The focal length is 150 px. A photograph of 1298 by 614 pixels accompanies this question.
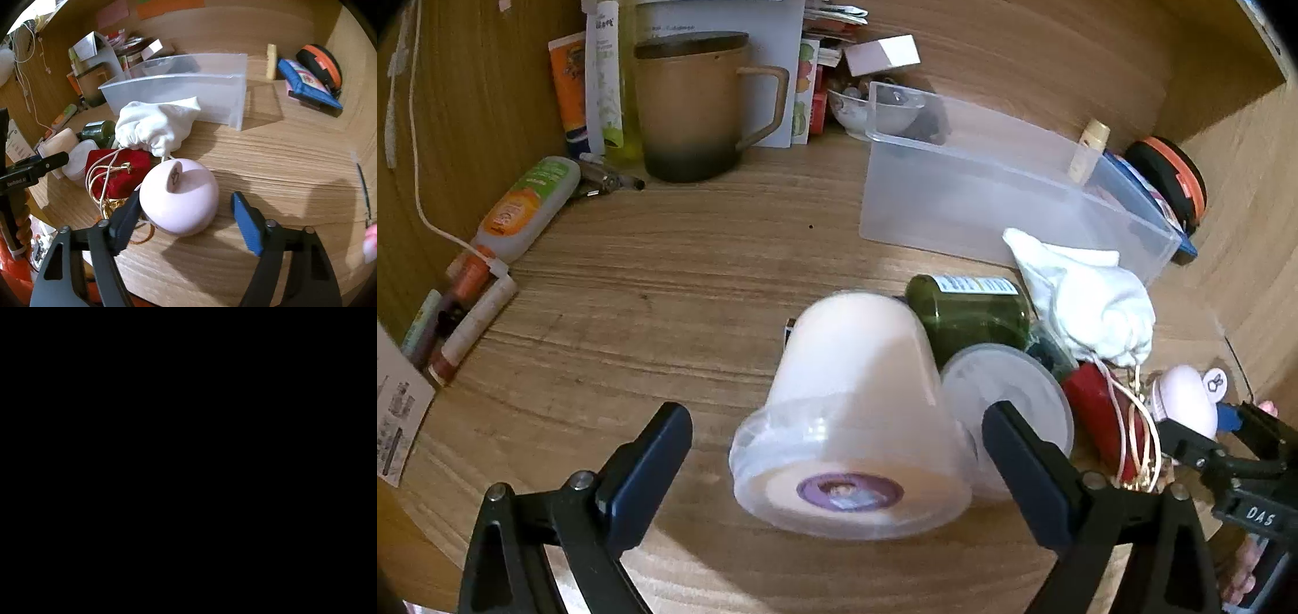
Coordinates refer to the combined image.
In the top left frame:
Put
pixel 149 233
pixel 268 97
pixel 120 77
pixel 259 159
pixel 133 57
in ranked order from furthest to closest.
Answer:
1. pixel 133 57
2. pixel 120 77
3. pixel 268 97
4. pixel 259 159
5. pixel 149 233

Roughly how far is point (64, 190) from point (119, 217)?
0.551 ft

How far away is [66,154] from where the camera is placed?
14.8 centimetres

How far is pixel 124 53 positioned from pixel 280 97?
0.40 metres

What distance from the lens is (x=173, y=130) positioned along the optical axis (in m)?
0.14

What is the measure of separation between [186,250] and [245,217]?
5.7 centimetres

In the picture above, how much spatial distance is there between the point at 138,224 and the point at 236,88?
0.17 metres

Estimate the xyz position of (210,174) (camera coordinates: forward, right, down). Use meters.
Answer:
(0.104, 0.017, 0.012)

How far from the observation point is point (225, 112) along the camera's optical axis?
0.18 m

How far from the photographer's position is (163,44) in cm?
30.0

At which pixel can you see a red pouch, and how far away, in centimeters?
(117, 175), 12.9 centimeters

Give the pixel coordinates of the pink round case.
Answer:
[178,198]

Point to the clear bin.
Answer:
[178, 94]

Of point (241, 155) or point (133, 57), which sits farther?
point (133, 57)

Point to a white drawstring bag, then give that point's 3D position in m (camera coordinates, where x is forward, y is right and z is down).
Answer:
(155, 125), at (0.137, -0.030, -0.031)

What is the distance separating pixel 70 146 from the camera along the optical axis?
17.3 centimetres

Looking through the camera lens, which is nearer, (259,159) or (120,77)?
(259,159)

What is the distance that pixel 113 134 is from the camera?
18.3 cm

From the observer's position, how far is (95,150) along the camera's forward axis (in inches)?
5.90

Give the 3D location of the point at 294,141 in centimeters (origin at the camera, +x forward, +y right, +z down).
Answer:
(15.7, 14.6, -2.2)

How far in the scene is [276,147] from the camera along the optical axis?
0.15 meters
